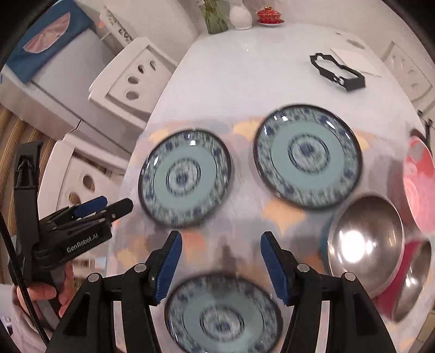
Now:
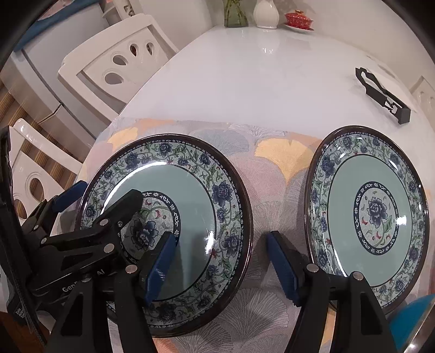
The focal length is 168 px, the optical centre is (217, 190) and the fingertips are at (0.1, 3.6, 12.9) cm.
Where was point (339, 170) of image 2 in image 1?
[278, 131]
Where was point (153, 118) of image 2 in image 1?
[174, 121]
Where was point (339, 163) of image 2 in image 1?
[278, 127]
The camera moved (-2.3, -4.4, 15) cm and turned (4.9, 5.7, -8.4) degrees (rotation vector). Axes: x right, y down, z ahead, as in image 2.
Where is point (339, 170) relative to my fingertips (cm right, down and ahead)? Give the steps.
Match in image 1: (278, 131)
Lens distortion: too large to triangulate
Estimated depth ≈ 11.9 cm
Right of the camera ≈ 10.8 cm
Down from the camera ≈ -1.8 cm
From the fingertips = (right, down, depth) − fingertips = (10.8, -1.8, 11.9) − (0.1, 3.6, 12.9) = (10.7, -5.4, -1.0) cm
Would closing now pinch that exact spot? no
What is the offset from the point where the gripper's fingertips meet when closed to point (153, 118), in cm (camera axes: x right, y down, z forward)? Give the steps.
Match in image 1: (174, 121)
Lens distortion: too large to triangulate
Estimated depth ≈ 18.5 cm
Right of the camera ≈ -8.1 cm
Down from the camera ≈ -9.1 cm
From the fingertips = (right, down, depth) − fingertips = (-8.1, -9.1, 18.5) − (0.1, 3.6, 12.9) = (-8.2, -12.7, 5.6) cm
Would closing now pinch that exact spot? no
